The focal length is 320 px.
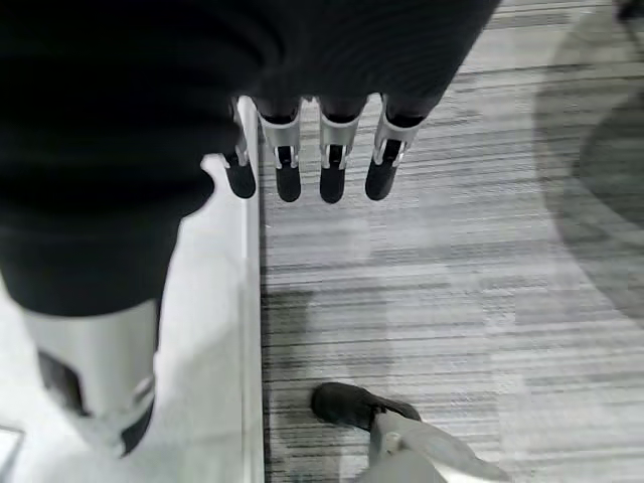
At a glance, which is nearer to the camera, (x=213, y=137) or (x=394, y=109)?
(x=213, y=137)

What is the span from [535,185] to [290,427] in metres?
0.618

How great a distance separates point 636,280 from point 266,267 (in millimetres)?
645

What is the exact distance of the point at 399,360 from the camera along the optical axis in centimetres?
55.4

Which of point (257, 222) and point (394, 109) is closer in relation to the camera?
point (394, 109)

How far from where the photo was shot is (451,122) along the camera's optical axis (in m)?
0.620

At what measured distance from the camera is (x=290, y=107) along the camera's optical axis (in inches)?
4.43

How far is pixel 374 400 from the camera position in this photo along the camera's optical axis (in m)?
0.526

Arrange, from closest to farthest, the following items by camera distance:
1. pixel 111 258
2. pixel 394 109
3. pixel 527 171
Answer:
pixel 111 258
pixel 394 109
pixel 527 171

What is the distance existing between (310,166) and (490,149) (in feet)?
1.120

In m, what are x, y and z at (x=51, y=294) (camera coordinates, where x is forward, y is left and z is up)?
(0.065, 0.052, -0.008)

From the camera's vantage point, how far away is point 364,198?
0.608 meters

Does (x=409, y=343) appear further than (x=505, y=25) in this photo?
No

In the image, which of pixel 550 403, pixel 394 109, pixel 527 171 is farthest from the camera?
pixel 527 171

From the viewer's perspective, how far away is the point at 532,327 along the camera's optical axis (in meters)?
0.543

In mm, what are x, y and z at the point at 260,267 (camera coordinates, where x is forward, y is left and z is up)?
(606, 89, -20)

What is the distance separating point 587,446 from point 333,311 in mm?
455

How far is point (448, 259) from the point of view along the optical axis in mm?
574

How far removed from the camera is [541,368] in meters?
0.531

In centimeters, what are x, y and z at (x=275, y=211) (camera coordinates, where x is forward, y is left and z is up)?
(62.2, 6.2, 8.9)

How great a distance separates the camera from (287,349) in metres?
0.577

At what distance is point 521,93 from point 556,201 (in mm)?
224

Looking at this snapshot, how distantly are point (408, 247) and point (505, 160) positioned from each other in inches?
9.68
